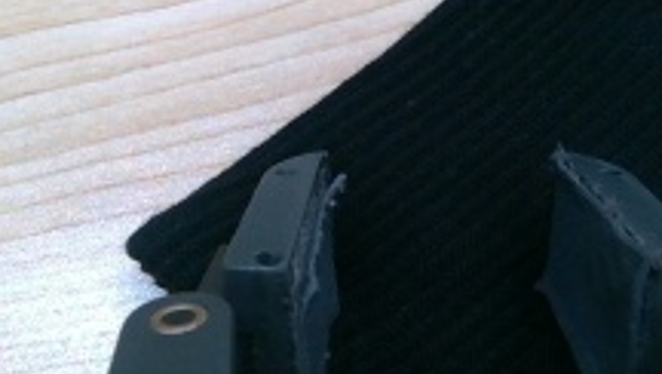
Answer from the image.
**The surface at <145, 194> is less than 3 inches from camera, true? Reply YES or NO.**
NO

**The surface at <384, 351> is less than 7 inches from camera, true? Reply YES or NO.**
YES

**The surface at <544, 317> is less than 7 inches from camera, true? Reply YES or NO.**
YES

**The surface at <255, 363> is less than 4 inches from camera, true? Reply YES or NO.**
YES

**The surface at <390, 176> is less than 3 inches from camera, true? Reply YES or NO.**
NO

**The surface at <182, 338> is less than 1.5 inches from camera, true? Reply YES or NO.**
NO

